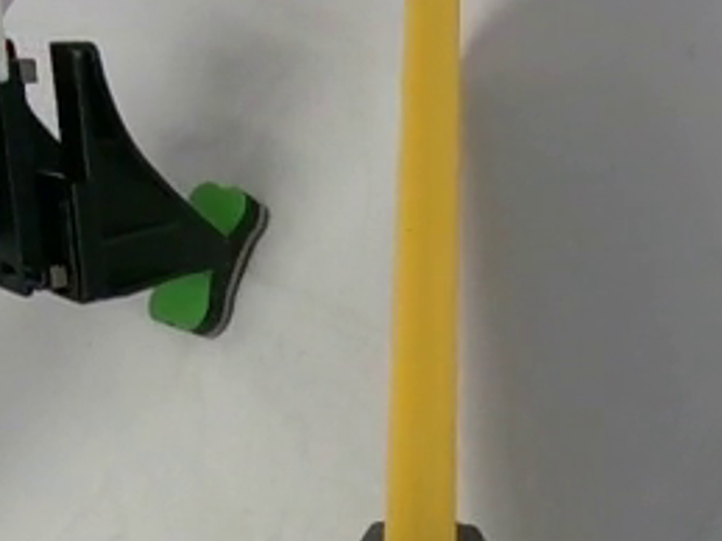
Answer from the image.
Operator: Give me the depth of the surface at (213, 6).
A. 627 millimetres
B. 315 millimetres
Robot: A. 627 millimetres
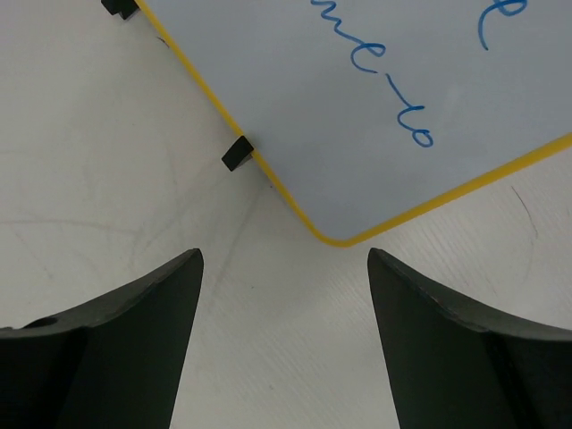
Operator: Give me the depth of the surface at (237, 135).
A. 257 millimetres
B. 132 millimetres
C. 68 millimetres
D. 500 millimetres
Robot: A. 257 millimetres
